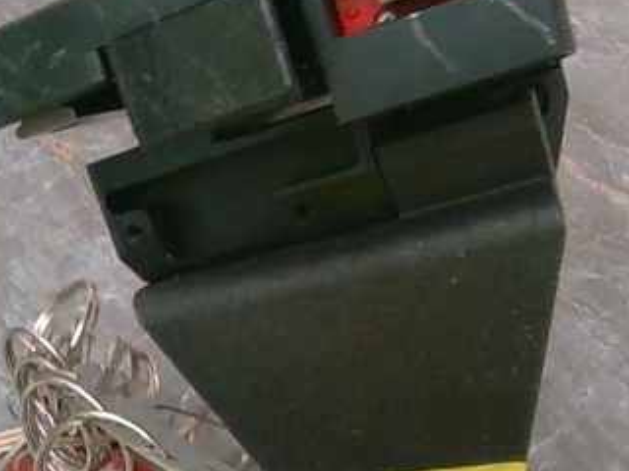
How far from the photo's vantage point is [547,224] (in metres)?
0.092

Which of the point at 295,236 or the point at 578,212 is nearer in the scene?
the point at 295,236

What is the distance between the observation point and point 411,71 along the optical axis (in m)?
0.077

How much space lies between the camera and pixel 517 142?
3.66 inches

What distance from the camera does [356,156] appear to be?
0.323ft

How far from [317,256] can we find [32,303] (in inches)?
7.13

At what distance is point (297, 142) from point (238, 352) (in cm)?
3.0

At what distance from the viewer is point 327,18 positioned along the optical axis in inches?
3.12

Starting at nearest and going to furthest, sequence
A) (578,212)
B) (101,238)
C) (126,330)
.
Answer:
(126,330) < (101,238) < (578,212)

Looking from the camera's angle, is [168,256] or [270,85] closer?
[270,85]

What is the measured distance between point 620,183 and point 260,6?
1.027 ft

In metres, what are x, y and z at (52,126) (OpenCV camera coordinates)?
(-0.031, -0.013, 0.088)

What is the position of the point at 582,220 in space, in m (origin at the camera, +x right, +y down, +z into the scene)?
(0.110, -0.006, 0.332)

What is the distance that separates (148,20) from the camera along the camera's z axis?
77mm

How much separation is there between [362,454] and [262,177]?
41 millimetres

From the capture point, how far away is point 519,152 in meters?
0.094

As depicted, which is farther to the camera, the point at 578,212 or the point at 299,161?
the point at 578,212

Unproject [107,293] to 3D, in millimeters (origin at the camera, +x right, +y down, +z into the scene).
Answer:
(-73, 20, 263)

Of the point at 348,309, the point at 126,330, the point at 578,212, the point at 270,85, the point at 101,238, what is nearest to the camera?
the point at 270,85

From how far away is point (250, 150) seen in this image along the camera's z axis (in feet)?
0.335

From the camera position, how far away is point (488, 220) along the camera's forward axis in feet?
0.308

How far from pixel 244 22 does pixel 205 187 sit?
0.115 feet

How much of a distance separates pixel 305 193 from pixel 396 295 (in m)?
0.018
